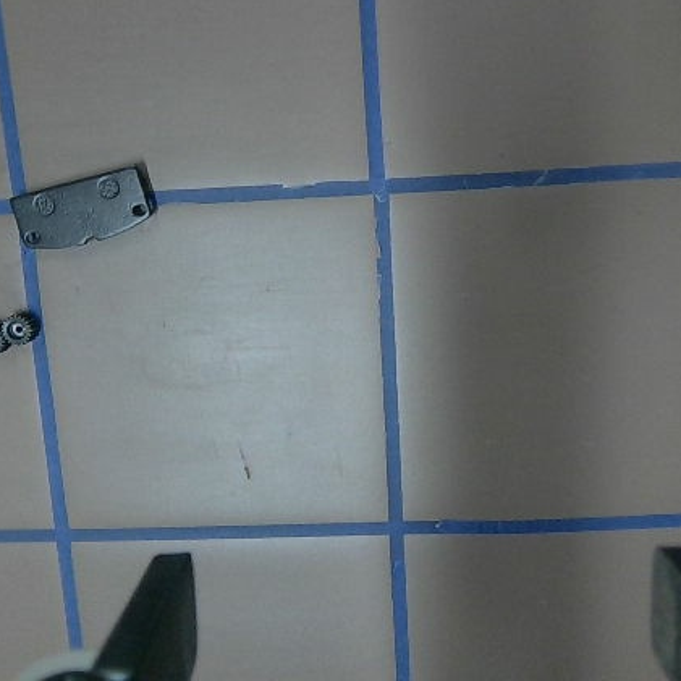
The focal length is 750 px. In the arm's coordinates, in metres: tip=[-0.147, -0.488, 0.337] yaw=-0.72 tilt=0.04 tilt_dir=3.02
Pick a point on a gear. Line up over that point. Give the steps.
Gear: at (7, 332)
Where the gripper would land: (401, 311)
Gap right in the picture ~ -0.266 m
Gap up in the picture ~ -0.011 m
Picture right, in the arm's axes = (cos(yaw), sin(yaw)) = (cos(-0.72), sin(-0.72)) = (0.752, -0.659)
Picture up, in the arm's axes = (-sin(yaw), cos(yaw)) = (0.659, 0.752)
Move = gap right * picture right + gap up * picture up = -0.266 * (0.752, -0.659) + (-0.011) * (0.659, 0.752) = (-0.207, 0.167) m
Goal = tip + move = (-0.147, -0.488) + (-0.207, 0.167) = (-0.354, -0.321) m
Length of the move = sqrt((-0.207)**2 + 0.167**2) = 0.266 m
Lined up before moving (within 0.02 m)? 0.266 >= 0.02, so no
